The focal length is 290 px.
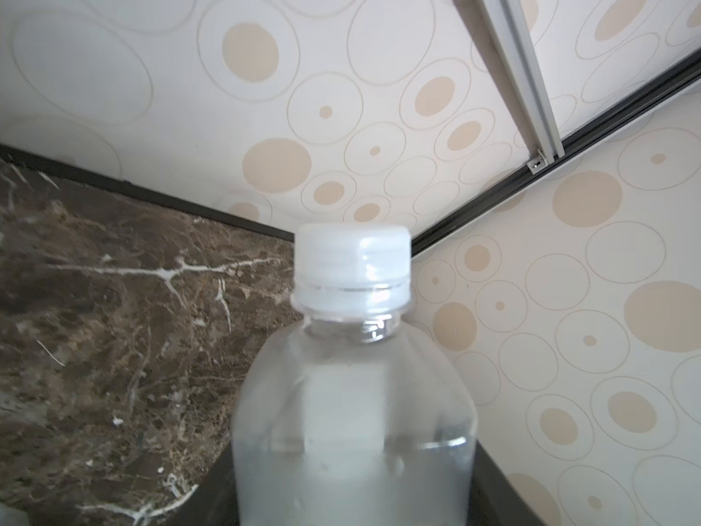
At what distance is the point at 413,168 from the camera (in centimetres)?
53.8

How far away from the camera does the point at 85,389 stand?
25.8cm

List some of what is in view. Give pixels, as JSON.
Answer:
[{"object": "bottle", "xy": [354, 386]}]

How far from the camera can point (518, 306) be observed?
0.61 metres

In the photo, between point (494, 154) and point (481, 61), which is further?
point (494, 154)

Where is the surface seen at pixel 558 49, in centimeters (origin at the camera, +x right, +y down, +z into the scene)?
(28.5, -27.3, 40.0)

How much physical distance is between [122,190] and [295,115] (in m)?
0.24

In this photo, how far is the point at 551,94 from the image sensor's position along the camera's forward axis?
464 millimetres

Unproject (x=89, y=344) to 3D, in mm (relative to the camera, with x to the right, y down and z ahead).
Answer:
(-242, 70, 273)

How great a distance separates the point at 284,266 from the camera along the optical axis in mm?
504

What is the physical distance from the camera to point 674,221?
47.7 cm

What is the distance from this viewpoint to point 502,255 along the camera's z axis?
0.64 metres

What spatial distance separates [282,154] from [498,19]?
11.92 inches

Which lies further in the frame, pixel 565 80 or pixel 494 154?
pixel 494 154

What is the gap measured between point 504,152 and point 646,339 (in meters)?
0.38

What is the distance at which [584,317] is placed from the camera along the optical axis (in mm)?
534

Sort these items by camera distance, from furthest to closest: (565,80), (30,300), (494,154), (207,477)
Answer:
(494,154) → (565,80) → (30,300) → (207,477)

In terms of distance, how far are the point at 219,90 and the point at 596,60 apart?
53.1 centimetres
